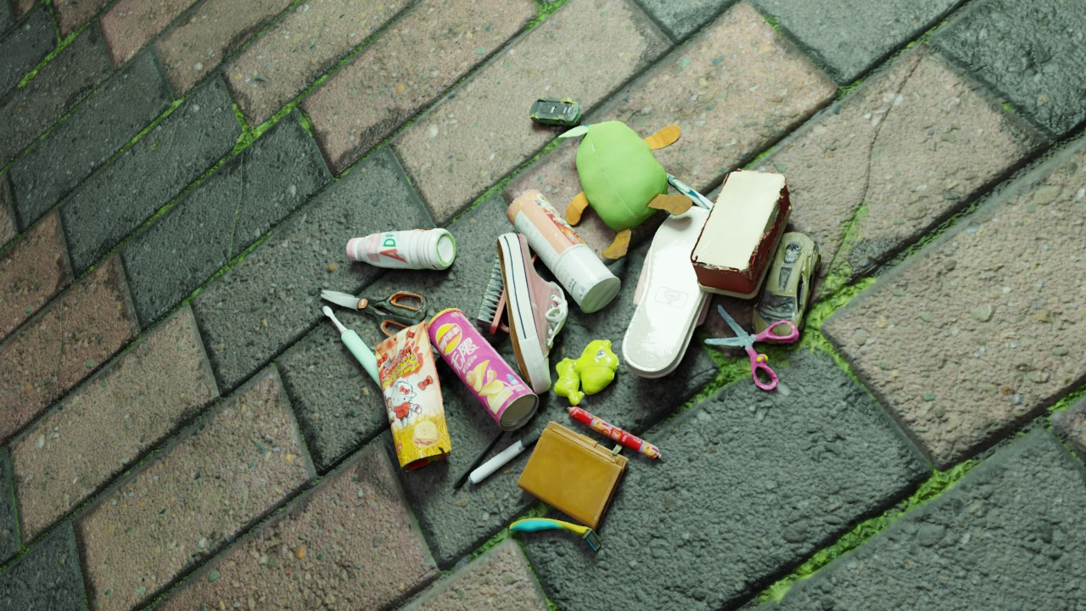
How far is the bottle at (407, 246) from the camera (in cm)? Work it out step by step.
Opposite edges: (345, 248), (456, 248)
Actual size across the view ≈ 18.7 cm
Size in the image = 456 - 345 = 111 px
Focal length ≈ 780 px
Distance = focal length × actual size / size in the image = 780 × 18.7 / 111 = 131.4 cm
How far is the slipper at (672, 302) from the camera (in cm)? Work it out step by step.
Opposite edges: (698, 206), (646, 378)
Actual size across the view ≈ 25.3 cm
Size in the image = √((698 - 646)² + (378 - 206)²) = 180 px
Distance = focal length × actual size / size in the image = 780 × 25.3 / 180 = 109.6 cm
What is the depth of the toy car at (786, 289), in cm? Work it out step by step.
Opposite edges: (791, 232), (760, 332)
Actual size across the view ≈ 14.1 cm
Size in the image = √((791 - 760)² + (332 - 232)²) = 105 px
Distance = focal length × actual size / size in the image = 780 × 14.1 / 105 = 104.7 cm
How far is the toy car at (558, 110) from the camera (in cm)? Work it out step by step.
Opposite edges: (529, 110), (581, 114)
Actual size across the view ≈ 8.6 cm
Size in the image = √((581 - 529)² + (114 - 110)²) = 52 px
Distance = focal length × actual size / size in the image = 780 × 8.6 / 52 = 129.0 cm
